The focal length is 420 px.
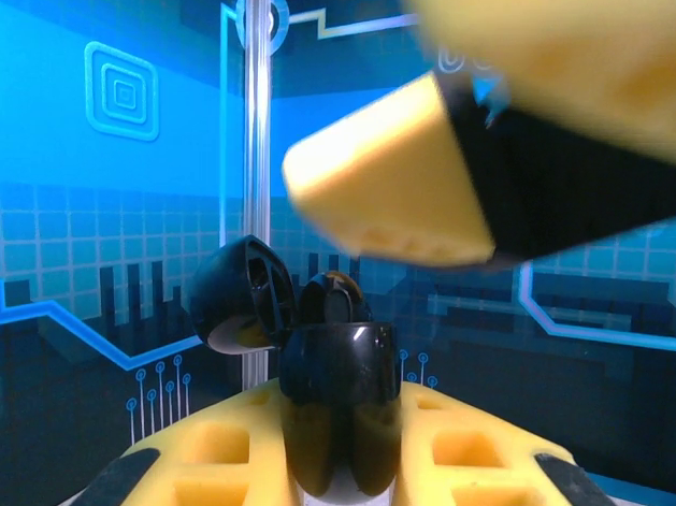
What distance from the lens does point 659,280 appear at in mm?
583

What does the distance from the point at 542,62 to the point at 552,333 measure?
69.1 cm

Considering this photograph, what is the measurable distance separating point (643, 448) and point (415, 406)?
735 millimetres

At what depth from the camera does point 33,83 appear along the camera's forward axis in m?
0.475

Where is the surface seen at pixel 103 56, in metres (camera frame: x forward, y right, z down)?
(0.548, -0.309, -0.259)

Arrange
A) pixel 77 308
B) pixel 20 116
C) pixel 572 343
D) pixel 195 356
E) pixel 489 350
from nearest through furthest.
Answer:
pixel 20 116, pixel 77 308, pixel 572 343, pixel 489 350, pixel 195 356

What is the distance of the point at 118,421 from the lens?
60.1 cm

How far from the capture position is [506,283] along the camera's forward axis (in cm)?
66.7

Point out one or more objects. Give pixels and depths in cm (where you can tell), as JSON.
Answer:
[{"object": "black earbud", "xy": [332, 297]}, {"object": "black charging case", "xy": [340, 425], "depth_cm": 5.9}]

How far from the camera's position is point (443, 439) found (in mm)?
68

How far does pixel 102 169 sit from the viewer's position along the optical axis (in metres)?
0.557

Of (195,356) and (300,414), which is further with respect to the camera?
(195,356)

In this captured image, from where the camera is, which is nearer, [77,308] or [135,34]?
[77,308]

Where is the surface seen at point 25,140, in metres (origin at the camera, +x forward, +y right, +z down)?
(0.471, -0.355, -0.128)

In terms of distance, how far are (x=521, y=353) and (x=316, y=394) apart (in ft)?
2.266

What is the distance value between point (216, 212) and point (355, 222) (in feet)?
2.291

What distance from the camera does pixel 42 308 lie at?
497 mm

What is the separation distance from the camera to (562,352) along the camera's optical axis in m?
0.642
